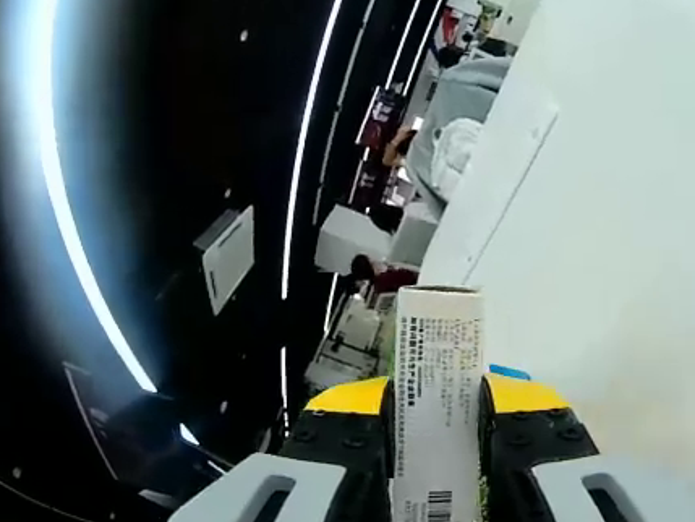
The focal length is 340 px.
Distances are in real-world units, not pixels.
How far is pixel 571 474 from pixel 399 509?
67 millimetres

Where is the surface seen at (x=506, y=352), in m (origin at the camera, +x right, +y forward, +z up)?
(0.114, 0.230, -0.071)

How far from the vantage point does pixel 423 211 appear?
2.41 m

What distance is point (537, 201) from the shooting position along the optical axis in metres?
0.27

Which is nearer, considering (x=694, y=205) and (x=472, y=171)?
(x=694, y=205)

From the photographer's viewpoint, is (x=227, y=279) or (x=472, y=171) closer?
(x=472, y=171)

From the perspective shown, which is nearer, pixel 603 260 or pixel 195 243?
pixel 603 260

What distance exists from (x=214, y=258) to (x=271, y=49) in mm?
2135

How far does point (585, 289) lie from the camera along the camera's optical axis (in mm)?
152

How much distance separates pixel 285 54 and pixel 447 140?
9.764 ft

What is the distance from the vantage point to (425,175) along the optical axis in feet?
4.07

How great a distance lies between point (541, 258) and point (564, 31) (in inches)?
13.28

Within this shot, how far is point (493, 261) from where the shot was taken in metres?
0.34

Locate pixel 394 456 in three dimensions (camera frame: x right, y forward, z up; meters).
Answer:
(0.011, 0.095, -0.062)

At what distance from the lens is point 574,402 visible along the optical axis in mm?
127

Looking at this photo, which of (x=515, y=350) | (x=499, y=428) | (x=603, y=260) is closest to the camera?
(x=499, y=428)

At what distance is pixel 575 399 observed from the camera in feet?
0.42

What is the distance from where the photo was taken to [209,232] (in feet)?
10.81

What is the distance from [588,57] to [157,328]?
3578 millimetres

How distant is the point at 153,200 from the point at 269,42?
185.1cm

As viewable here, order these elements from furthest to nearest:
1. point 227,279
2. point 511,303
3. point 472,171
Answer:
point 227,279 > point 472,171 > point 511,303

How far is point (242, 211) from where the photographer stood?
11.811ft

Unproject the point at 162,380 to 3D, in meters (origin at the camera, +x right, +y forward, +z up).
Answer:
(-2.059, 3.162, -1.282)
